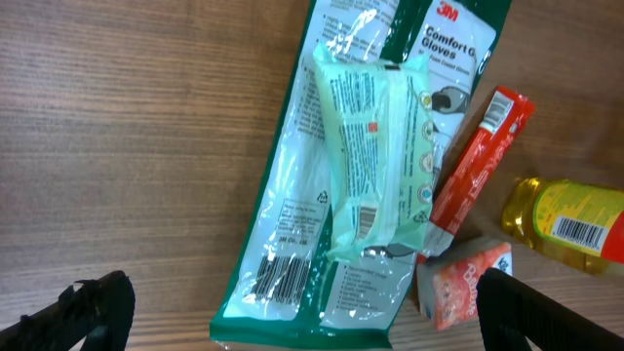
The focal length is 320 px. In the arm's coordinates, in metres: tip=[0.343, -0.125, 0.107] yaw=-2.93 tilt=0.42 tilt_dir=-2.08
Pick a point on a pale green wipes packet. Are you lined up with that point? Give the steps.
Pale green wipes packet: at (373, 94)
Going straight down, the gripper lands at: (263, 206)
Error right in the picture ≈ 0.059 m
Error up in the picture ≈ 0.067 m
Picture right, in the arm's axes = (cos(yaw), sin(yaw)) = (cos(-2.93), sin(-2.93)) = (-0.978, -0.210)
Picture up, in the arm's axes = (-sin(yaw), cos(yaw)) = (0.210, -0.978)
Move = error right · picture right + error up · picture up = 0.059 · (-0.978, -0.210) + 0.067 · (0.210, -0.978) = (-0.044, -0.078) m
Target = tip + move = (0.343, -0.125) + (-0.044, -0.078) = (0.299, -0.203) m
Length of the move = √((-0.044)² + (-0.078)²) = 0.090 m
Lined up (within 0.02 m)? 0.090 ≥ 0.02, so no
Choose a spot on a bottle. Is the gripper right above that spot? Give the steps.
Bottle: at (562, 214)
Going straight down, the gripper lands at: (263, 206)
Error right in the picture ≈ 0.218 m
Error up in the picture ≈ -0.013 m
Picture right, in the arm's axes = (cos(yaw), sin(yaw)) = (cos(-2.93), sin(-2.93)) = (-0.978, -0.210)
Picture up, in the arm's axes = (-sin(yaw), cos(yaw)) = (0.210, -0.978)
Move = error right · picture right + error up · picture up = 0.218 · (-0.978, -0.210) + (-0.013) · (0.210, -0.978) = (-0.216, -0.033) m
Target = tip + move = (0.343, -0.125) + (-0.216, -0.033) = (0.127, -0.158) m
Length of the move = √((-0.216)² + (-0.033)²) = 0.219 m
Lined up (within 0.02 m)? 0.219 ≥ 0.02, so no
